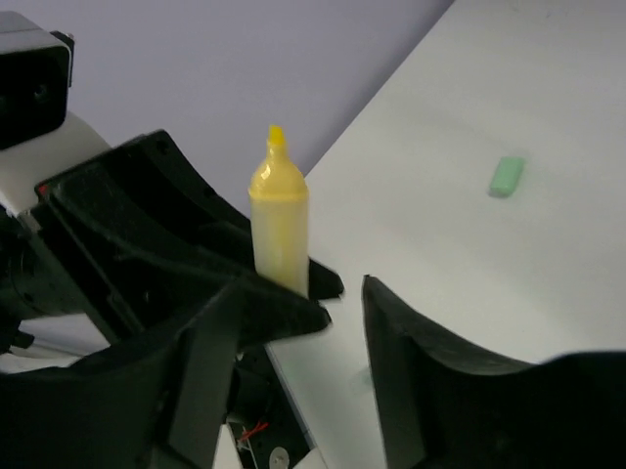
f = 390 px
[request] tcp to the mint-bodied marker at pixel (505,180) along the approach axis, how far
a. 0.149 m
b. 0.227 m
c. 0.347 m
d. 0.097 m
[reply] b. 0.227 m
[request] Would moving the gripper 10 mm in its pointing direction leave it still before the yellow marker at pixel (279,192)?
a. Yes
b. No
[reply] a. Yes
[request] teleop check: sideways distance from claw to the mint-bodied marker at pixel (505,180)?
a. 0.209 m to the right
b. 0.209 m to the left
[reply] a. 0.209 m to the right
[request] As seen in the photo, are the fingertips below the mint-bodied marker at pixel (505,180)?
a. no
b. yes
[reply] b. yes
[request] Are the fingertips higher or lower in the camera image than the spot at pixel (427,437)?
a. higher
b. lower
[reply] a. higher
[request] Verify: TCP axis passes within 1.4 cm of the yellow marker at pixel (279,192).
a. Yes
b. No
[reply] b. No
